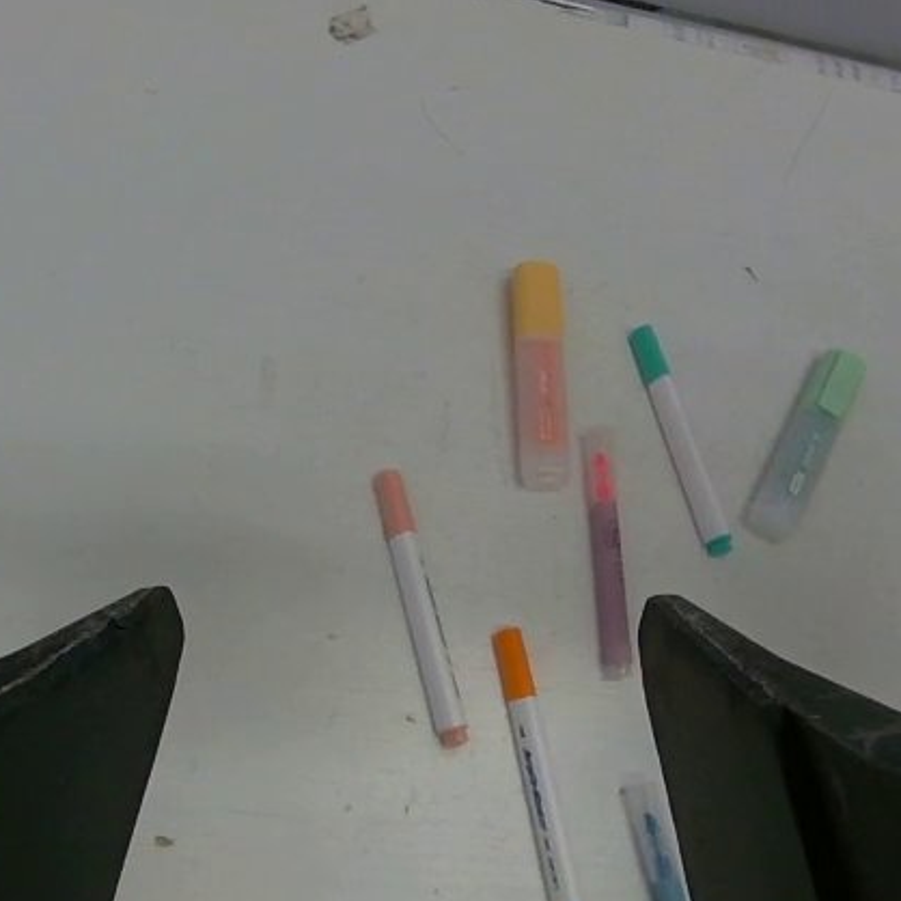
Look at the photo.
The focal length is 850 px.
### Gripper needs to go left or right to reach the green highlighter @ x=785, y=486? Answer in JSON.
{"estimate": "right"}

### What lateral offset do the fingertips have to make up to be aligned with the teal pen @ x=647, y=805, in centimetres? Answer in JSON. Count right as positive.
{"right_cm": 9.4}

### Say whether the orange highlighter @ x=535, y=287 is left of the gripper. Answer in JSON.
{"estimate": false}

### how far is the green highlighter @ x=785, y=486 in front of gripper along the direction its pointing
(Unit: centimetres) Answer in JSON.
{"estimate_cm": 19.2}

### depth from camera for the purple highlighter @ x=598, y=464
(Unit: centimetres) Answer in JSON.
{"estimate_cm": 40.5}

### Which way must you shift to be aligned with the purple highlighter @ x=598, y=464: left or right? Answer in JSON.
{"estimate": "right"}

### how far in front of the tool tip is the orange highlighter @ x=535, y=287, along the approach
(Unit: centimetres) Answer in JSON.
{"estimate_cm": 27.3}

